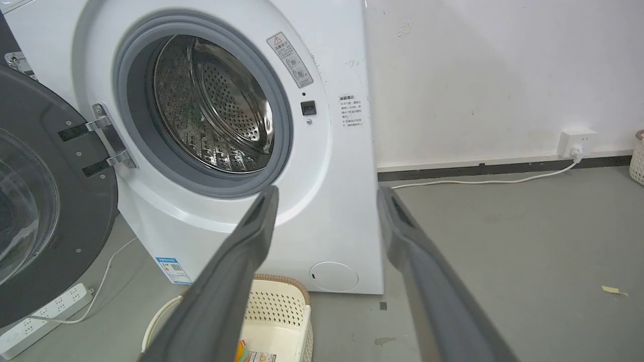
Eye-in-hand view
**Question:** What's the distance from my viewpoint to pixel [136, 51], in m?
**Answer:** Approximately 0.388 metres.

**Question:** Is the distance from the camera to pixel [502, 312] smaller than the distance from the camera to pixel [295, 42]? (Y/N)
**Answer:** N

**Question:** Camera distance of pixel [121, 139], in m?
**Answer:** 0.480 metres from the camera.

**Question:** Which is the closer of the two, pixel [336, 318] or pixel [573, 211]?
**Answer:** Pixel [336, 318] is nearer.

**Question:** What's the range from the camera to pixel [532, 304], in m?
**Answer:** Close to 0.510 metres.

